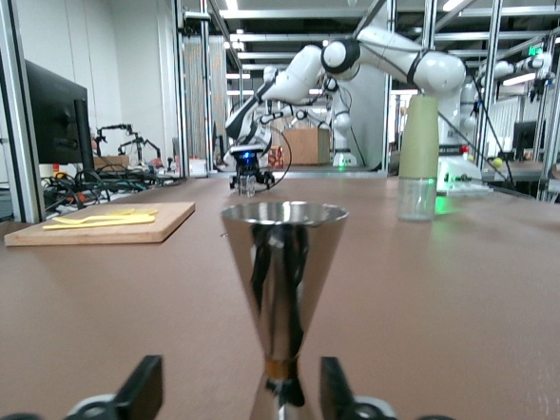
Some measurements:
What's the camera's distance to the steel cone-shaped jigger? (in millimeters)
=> 123
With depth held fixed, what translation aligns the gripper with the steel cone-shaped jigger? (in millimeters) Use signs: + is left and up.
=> [-17, +62]
